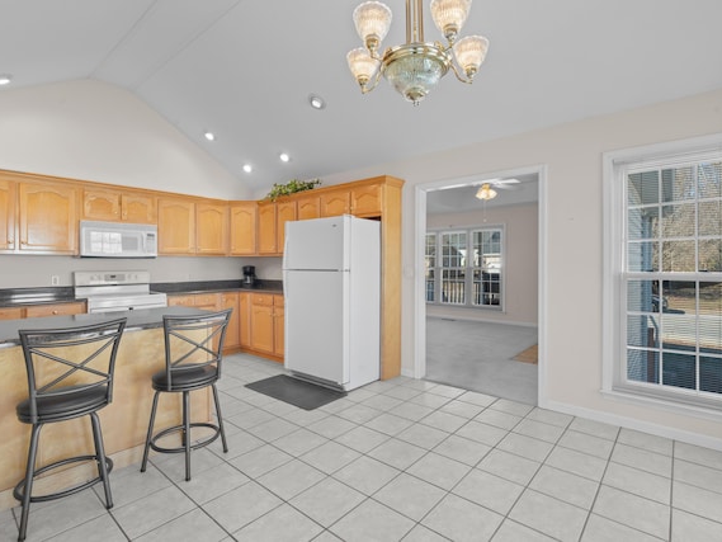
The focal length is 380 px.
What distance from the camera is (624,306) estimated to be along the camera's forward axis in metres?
3.07

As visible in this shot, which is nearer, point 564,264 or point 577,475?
point 577,475

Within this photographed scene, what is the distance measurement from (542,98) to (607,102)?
0.47 m

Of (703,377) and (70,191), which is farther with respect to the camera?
(70,191)

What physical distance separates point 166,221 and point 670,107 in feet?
17.7

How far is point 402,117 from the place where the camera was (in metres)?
3.77

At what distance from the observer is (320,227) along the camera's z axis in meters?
4.07

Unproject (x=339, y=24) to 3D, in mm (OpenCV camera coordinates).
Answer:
(-167, -1939, 3039)

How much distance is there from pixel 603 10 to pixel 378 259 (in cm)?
274

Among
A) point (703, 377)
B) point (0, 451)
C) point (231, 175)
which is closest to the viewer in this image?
point (0, 451)

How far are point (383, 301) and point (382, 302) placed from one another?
0.07 ft

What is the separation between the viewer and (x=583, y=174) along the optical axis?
315cm

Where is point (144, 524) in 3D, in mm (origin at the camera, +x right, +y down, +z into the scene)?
(-1078, 1264, 1944)

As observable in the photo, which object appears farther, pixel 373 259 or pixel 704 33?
pixel 373 259

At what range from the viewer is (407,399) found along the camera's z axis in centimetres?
369

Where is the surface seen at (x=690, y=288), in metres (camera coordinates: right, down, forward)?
(2.47, 0.13, 2.82)

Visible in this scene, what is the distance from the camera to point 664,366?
2.92 m

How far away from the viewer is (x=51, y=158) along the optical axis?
4.45 metres

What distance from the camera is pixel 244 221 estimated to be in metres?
5.71

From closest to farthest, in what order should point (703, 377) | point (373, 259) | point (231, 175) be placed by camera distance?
point (703, 377) < point (373, 259) < point (231, 175)

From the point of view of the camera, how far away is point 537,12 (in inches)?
98.6

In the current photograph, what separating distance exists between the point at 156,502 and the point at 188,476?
0.71 ft

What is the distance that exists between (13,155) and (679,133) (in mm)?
6208
